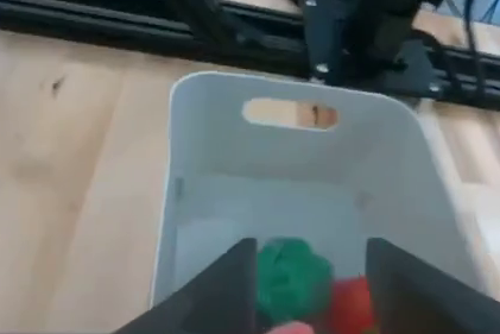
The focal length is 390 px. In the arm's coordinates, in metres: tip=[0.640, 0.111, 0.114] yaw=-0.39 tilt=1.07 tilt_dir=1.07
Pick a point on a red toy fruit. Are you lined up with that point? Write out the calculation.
Red toy fruit: pixel (350, 313)
Where the gripper would land, going straight down: (275, 332)
Gap right in the picture ~ 0.042 m
Gap up in the picture ~ 0.018 m
Picture right, in the arm's axes = (cos(yaw), sin(yaw)) = (cos(-0.39), sin(-0.39)) = (0.925, -0.380)
Picture up, in the arm's axes = (-sin(yaw), cos(yaw)) = (0.380, 0.925)
Move = gap right * picture right + gap up * picture up = 0.042 * (0.925, -0.380) + 0.018 * (0.380, 0.925) = (0.046, 0.001) m
New position = tip + move = (0.640, 0.111) + (0.046, 0.001) = (0.686, 0.112) m
Distance to move = sqrt(0.046**2 + 0.001**2) = 0.046 m
Lined up (within 0.02 m)? 0.046 >= 0.02, so no
